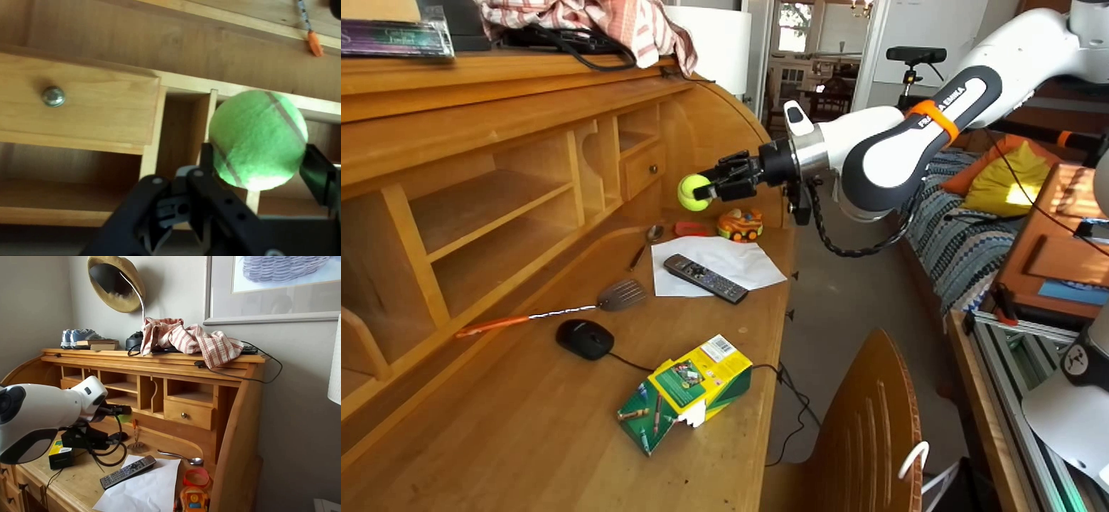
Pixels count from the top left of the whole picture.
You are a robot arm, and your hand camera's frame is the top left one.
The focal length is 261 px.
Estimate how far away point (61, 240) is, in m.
0.304
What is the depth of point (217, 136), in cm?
15.7
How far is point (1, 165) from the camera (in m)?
0.371
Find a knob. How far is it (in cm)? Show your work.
Position in the image: (53, 96)
Opposite edges: (53, 86), (53, 107)
Size in the image = 107 − 86 = 21 px
Real size ≈ 2.3 cm
Depth = focal length × real size / size in the image = 261 × 2.3 / 21 = 28.6 cm
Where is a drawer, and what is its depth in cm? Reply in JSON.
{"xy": [99, 102], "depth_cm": 29.7}
